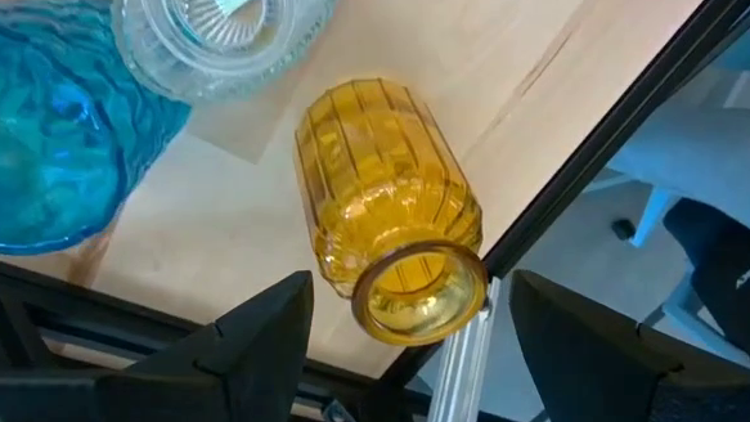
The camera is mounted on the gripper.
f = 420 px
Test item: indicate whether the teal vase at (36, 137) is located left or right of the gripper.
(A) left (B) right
A
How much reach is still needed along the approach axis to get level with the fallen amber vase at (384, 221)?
1.0 centimetres
